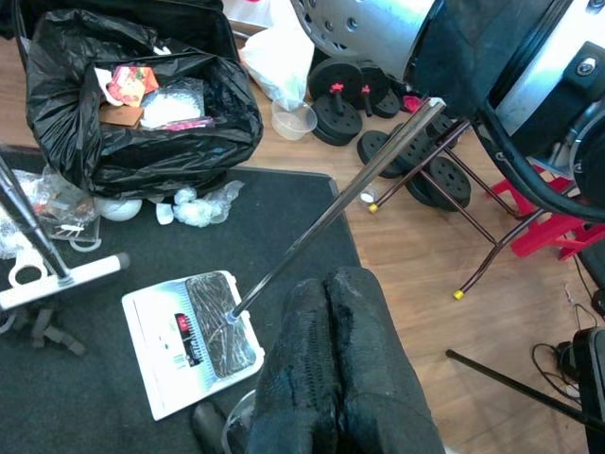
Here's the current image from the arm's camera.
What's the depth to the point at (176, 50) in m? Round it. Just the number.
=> 1.0
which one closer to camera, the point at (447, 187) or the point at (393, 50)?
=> point at (393, 50)
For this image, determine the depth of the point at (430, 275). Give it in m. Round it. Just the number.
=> 1.3
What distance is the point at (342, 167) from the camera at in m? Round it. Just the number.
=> 1.4
